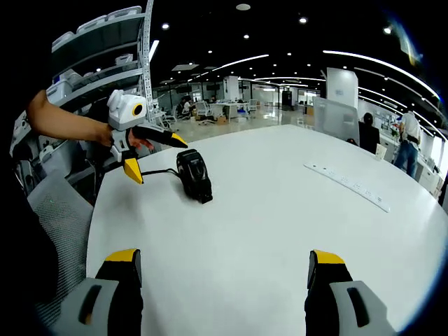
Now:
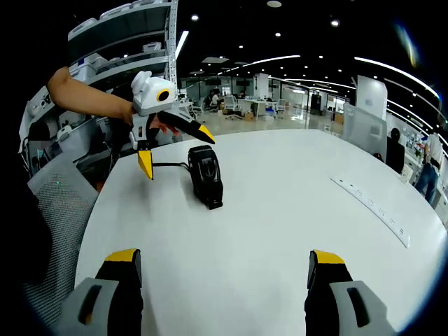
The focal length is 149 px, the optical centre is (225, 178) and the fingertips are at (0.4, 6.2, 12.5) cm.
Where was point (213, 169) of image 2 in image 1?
[201, 168]
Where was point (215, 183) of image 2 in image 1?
[204, 180]
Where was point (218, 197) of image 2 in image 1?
[208, 192]
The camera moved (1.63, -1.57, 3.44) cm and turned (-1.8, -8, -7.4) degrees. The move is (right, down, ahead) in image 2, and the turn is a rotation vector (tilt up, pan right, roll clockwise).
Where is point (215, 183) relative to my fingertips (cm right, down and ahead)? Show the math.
Same point in image 1: (204, 180)
Lens distortion: small
Without the rotation = (204, 180) rotated by (1.8, 8, 7.4) degrees = (225, 174)
Shift in x = 225 - 215 = 10 px
Pixels from centre = 225 - 225 = 0 px
Depth = (focal length * move right - pixels from centre * move ahead) / shift = (149 * 1.63 - 0 * 3.44) / 10 = (242.87 - 0) / 10 = 242.87 / 10 = 24.3 cm
Right of the camera = (x - centre x) * depth / focal length = (215 - 225) * 24.3 / 149 = -1.6 cm
Down from the camera = (y - centre y) * depth / focal length = (183 - 178) * 24.3 / 149 = 0.8 cm
From the fingertips = (right, down, depth) - fingertips = (-1.6, 0.8, 24.3) - (0.4, 6.2, 12.5) = (-2.0, -5.4, 11.8) cm
Between the fingers? no
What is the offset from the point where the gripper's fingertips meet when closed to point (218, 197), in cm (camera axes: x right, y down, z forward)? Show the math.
Same point in image 1: (208, 192)
Lens distortion: small
Without the rotation = (208, 192) rotated by (1.8, 8, 7.4) degrees = (227, 186)
Shift in y = 186 - 197 = -11 px
Pixels from centre = 186 - 178 = 8 px
Depth = (focal length * move down - pixels from centre * move ahead) / shift = (149 * (-1.57) - 8 * 3.44) / (-11) = (-233.93 - 27.52) / (-11) = -261.45 / (-11) = 23.8 cm
Right of the camera = (x - centre x) * depth / focal length = (218 - 225) * 23.8 / 149 = -1.1 cm
Down from the camera = (y - centre y) * depth / focal length = (197 - 178) * 23.8 / 149 = 3.0 cm
From the fingertips = (right, down, depth) - fingertips = (-1.1, 3.0, 23.8) - (0.4, 6.2, 12.5) = (-1.5, -3.2, 11.3) cm
Between the fingers? no
